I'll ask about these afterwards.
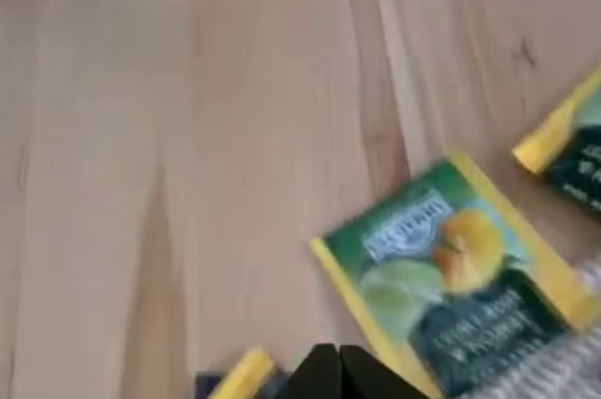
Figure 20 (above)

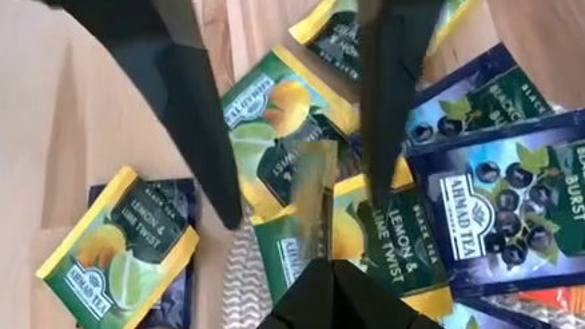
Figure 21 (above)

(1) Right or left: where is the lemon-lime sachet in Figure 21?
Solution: left
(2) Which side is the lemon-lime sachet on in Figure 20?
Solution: right
